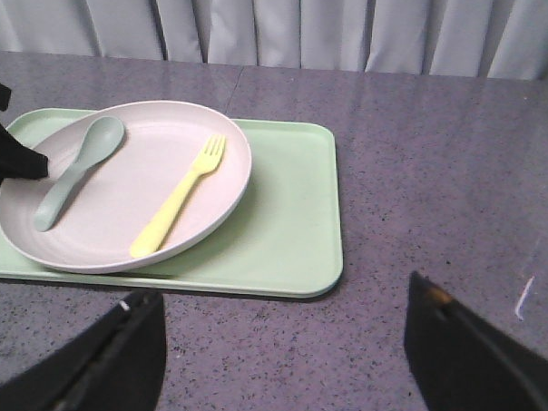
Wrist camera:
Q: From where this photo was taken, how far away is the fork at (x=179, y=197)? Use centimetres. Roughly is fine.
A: About 43 centimetres.
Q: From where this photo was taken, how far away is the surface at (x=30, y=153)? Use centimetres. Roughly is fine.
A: About 41 centimetres.
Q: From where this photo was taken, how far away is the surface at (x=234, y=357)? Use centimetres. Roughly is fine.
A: About 30 centimetres.
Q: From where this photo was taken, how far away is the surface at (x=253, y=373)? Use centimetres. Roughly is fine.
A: About 30 centimetres.
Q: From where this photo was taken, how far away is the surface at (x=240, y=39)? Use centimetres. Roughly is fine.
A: About 69 centimetres.
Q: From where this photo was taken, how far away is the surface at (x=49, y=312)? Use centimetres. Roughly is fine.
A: About 33 centimetres.
